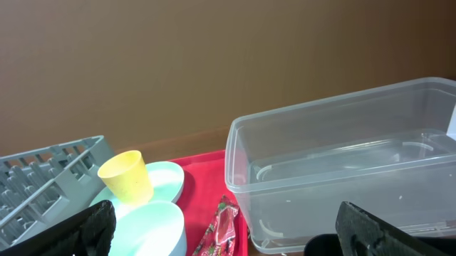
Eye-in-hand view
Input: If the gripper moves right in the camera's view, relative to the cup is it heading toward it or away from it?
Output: away from it
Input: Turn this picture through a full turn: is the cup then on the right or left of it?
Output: left
